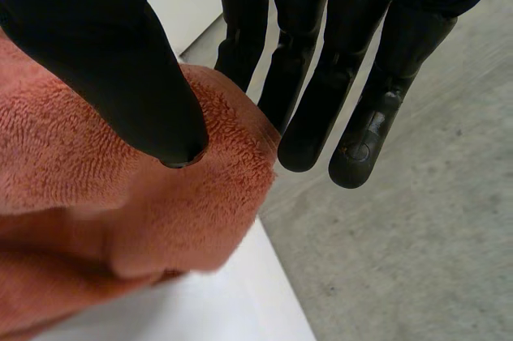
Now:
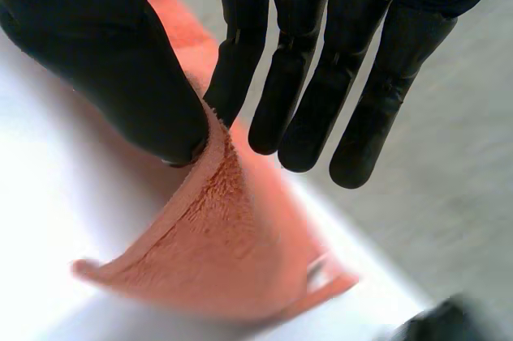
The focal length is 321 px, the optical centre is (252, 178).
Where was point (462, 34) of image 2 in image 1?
[483, 216]
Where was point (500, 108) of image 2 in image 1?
[504, 294]
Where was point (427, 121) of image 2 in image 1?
[435, 279]
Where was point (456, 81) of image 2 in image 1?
[470, 254]
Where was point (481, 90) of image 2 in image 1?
[491, 271]
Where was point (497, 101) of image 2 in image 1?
[503, 287]
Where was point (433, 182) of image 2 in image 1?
[427, 337]
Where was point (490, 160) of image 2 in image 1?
[486, 338]
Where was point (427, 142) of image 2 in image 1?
[431, 297]
